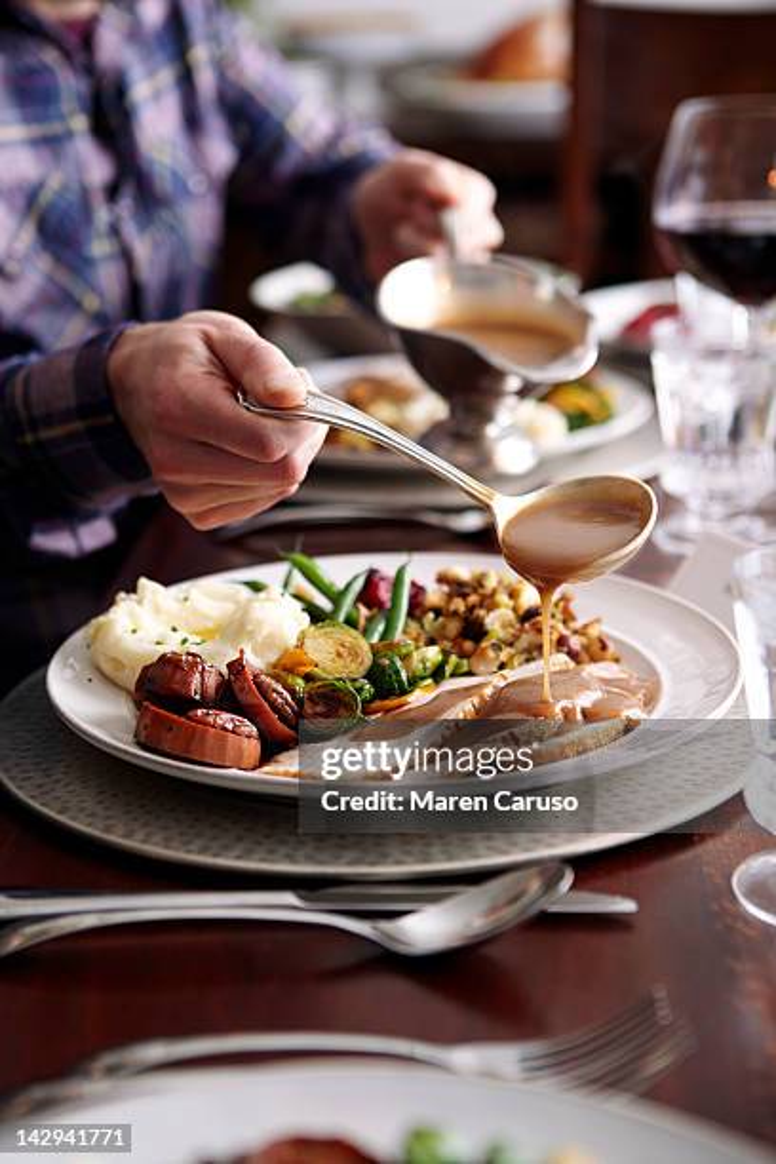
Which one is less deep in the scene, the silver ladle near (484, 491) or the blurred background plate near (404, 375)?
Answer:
The silver ladle
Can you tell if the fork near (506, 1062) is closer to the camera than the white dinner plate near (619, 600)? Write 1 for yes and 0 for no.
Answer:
1
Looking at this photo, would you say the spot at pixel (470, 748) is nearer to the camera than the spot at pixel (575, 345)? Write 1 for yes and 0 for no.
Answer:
1
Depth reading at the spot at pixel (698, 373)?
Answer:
Roughly 122.1 cm
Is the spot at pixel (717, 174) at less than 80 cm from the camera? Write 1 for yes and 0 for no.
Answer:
0
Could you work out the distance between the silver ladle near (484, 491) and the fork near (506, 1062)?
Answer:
Roughly 32.1 cm
